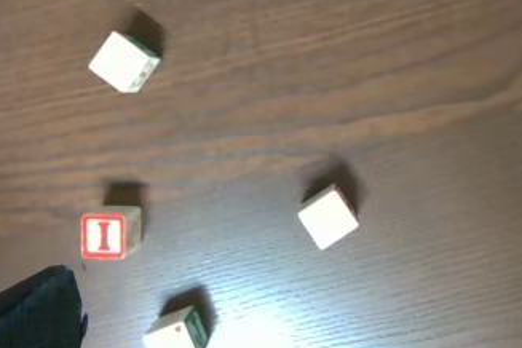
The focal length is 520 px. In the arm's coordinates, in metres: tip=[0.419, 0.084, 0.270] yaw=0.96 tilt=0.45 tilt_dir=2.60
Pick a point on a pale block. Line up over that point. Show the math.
Pale block: at (326, 213)
Where the gripper would land: (339, 169)
Offset right in the picture ≈ -0.008 m
Offset up in the picture ≈ -0.027 m
Picture right, in the arm's axes = (cos(yaw), sin(yaw)) = (cos(0.96), sin(0.96)) = (0.574, 0.819)
Picture up, in the arm's axes = (-sin(yaw), cos(yaw)) = (-0.819, 0.574)
Move = offset right · picture right + offset up · picture up = -0.008 · (0.574, 0.819) + (-0.027) · (-0.819, 0.574) = (0.018, -0.022) m
Goal = tip + move = (0.419, 0.084) + (0.018, -0.022) = (0.437, 0.062) m
Length of the move = √(0.018² + (-0.022)²) = 0.028 m
Lined up before moving (within 0.02 m)? 0.028 ≥ 0.02, so no
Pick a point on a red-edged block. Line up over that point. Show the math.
Red-edged block: at (102, 227)
Where the gripper would land: (339, 169)
Offset right in the picture ≈ -0.160 m
Offset up in the picture ≈ -0.037 m
Picture right, in the arm's axes = (cos(yaw), sin(yaw)) = (cos(0.96), sin(0.96)) = (0.574, 0.819)
Picture up, in the arm's axes = (-sin(yaw), cos(yaw)) = (-0.819, 0.574)
Move = offset right · picture right + offset up · picture up = -0.160 · (0.574, 0.819) + (-0.037) · (-0.819, 0.574) = (-0.062, -0.152) m
Goal = tip + move = (0.419, 0.084) + (-0.062, -0.152) = (0.357, -0.068) m
Length of the move = √((-0.062)² + (-0.152)²) = 0.164 m
Lined up before moving (within 0.02 m)? 0.164 ≥ 0.02, so no
